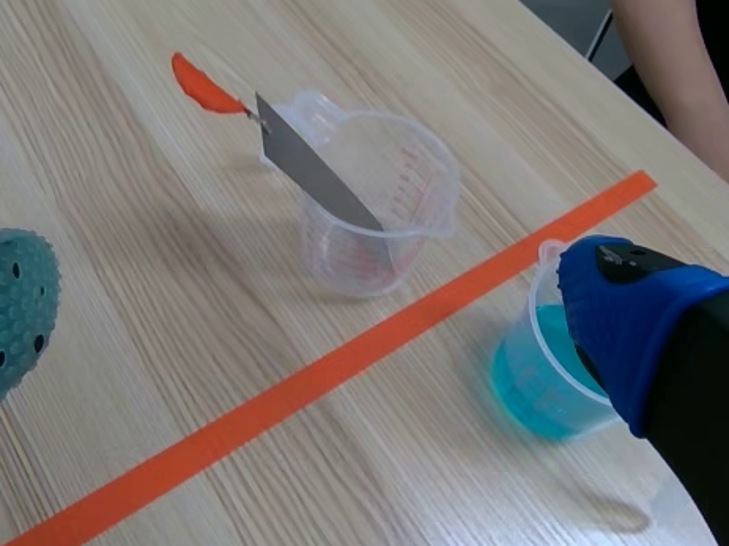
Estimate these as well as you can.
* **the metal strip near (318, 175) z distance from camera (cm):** 34
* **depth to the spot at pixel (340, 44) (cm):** 52
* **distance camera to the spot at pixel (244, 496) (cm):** 33
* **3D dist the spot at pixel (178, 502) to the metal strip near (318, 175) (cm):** 19
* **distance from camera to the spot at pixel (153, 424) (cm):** 34
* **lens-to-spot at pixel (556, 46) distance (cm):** 58
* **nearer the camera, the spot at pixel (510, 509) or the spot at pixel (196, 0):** spot at pixel (510, 509)
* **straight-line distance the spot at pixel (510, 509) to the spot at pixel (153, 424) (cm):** 20
